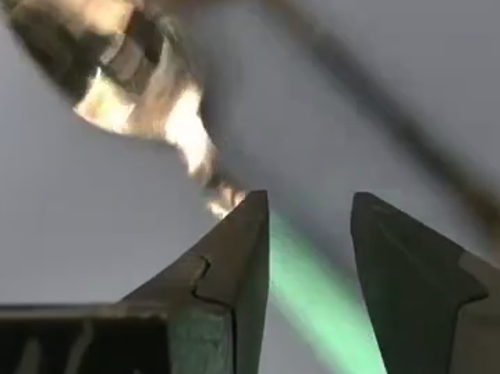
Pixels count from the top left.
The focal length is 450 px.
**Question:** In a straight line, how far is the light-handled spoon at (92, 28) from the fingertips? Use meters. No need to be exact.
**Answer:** 0.07 m.

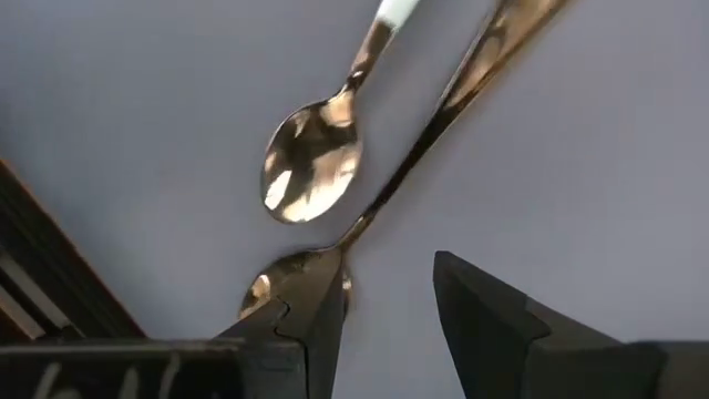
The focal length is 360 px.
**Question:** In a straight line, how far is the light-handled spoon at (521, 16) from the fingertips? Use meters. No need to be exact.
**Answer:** 0.08 m.

